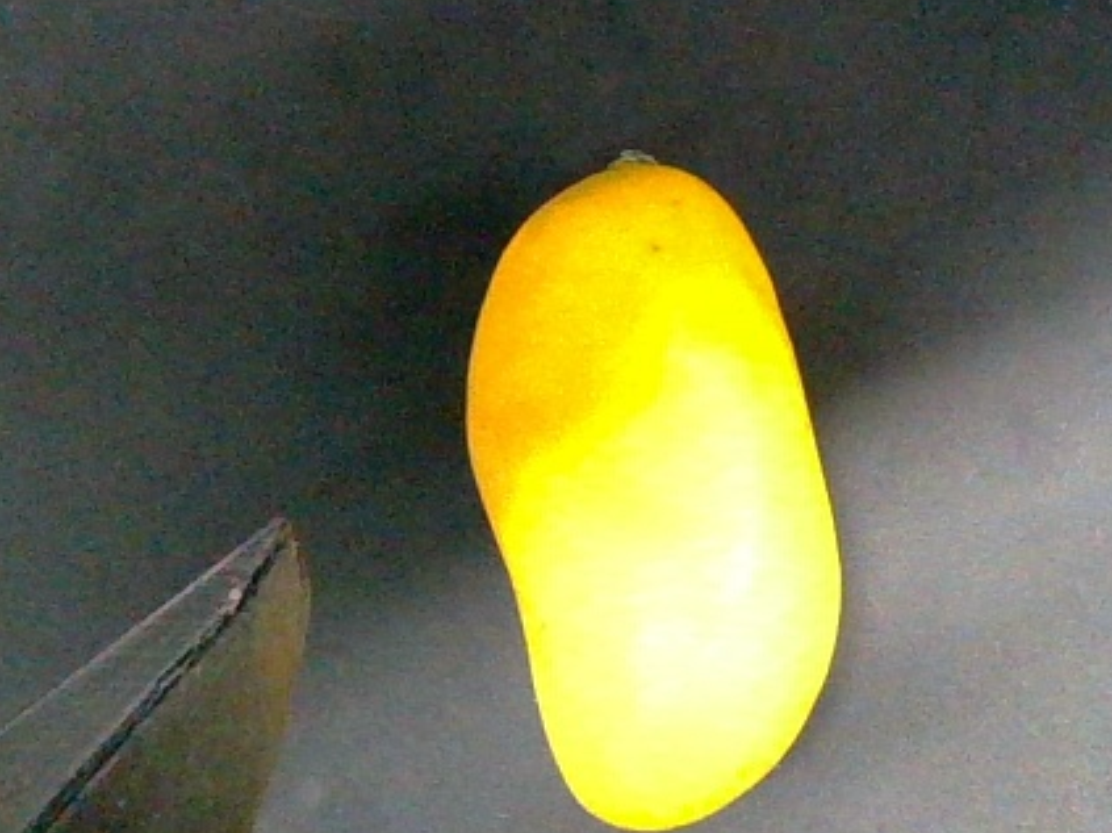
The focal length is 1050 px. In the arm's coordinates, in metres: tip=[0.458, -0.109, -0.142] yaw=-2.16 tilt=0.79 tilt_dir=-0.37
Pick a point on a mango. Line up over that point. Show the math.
Mango: pixel (640, 419)
Where the gripper would land: (765, 557)
Gap right in the image ~ -0.019 m
Gap up in the image ~ 0.022 m
Image right, in the arm's axes = (cos(yaw), sin(yaw)) = (cos(-2.16), sin(-2.16)) = (-0.556, -0.831)
Image up, in the arm's axes = (-sin(yaw), cos(yaw)) = (0.831, -0.556)
Move = gap right * image right + gap up * image up = -0.019 * (-0.556, -0.831) + 0.022 * (0.831, -0.556) = (0.029, 0.004) m
New position = tip + move = (0.458, -0.109) + (0.029, 0.004) = (0.487, -0.105) m
Distance to move = sqrt(0.029**2 + 0.004**2) = 0.029 m
Lined up to begin with (within 0.02 m)? 0.029 >= 0.02, so no
